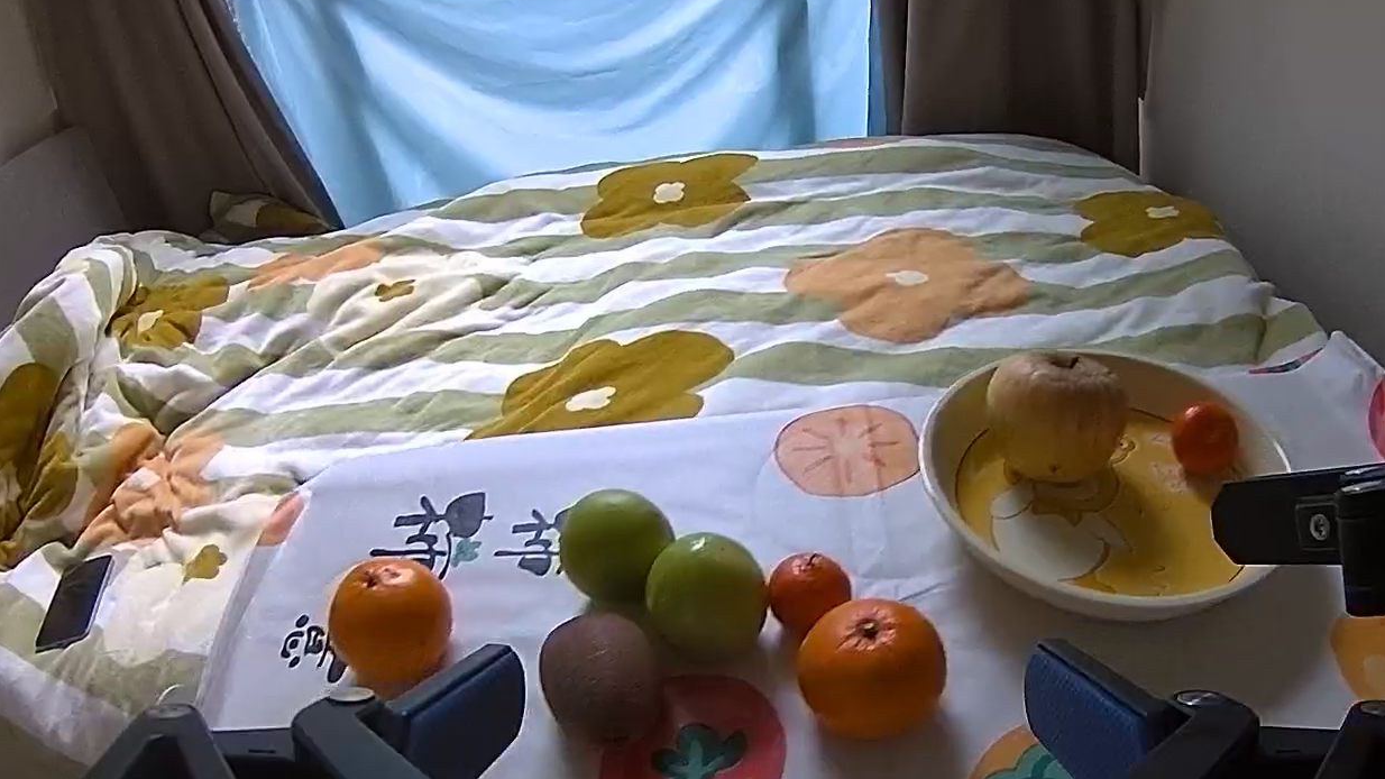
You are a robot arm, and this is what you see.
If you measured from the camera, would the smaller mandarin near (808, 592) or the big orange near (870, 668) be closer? the big orange
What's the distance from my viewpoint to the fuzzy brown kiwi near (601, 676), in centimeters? Maybe 32 cm.
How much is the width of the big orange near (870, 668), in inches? 2 in wide.
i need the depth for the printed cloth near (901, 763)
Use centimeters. I'd estimate 31 cm.
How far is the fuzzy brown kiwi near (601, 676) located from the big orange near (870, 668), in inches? They're about 4 in apart.
